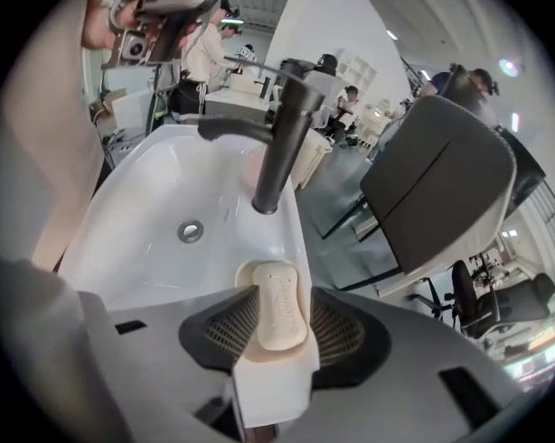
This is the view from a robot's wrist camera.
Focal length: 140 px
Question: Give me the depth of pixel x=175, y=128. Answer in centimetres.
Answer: 30 cm.

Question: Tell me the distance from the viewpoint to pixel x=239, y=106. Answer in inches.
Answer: Depth: 28 in.

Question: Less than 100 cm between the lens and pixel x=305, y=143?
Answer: Yes.

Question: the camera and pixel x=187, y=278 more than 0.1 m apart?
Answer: Yes.

